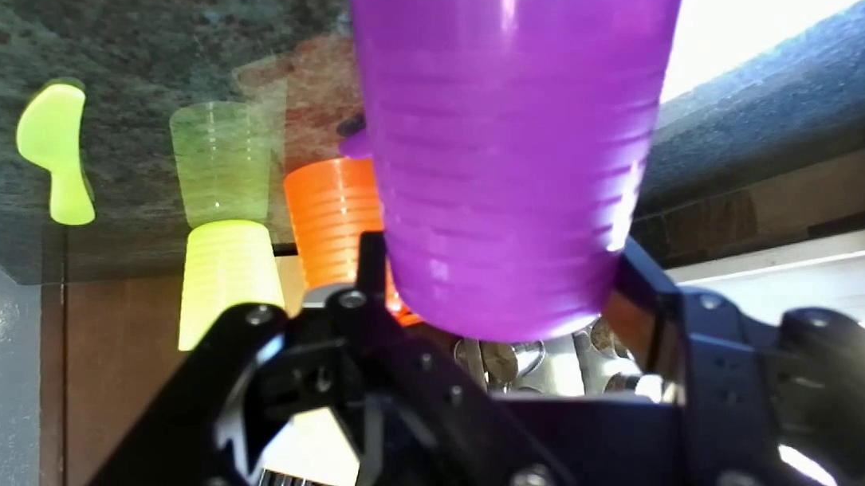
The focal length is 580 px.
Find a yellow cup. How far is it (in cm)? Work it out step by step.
Position in the image: (231, 276)
Opposite edges: (182, 289), (277, 270)
Size in the image = √((277 - 182)² + (289 - 270)²) = 97 px
Actual size ≈ 6.6 cm
Distance = focal length × actual size / size in the image = 580 × 6.6 / 97 = 39.5 cm
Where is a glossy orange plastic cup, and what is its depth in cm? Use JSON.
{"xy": [334, 205], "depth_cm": 31.3}
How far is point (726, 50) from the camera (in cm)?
24.8
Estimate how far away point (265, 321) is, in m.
0.113
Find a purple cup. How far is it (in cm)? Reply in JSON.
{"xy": [515, 41], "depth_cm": 10.5}
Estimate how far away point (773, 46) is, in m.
0.251
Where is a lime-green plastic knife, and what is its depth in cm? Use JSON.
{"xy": [50, 118], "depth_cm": 22.0}
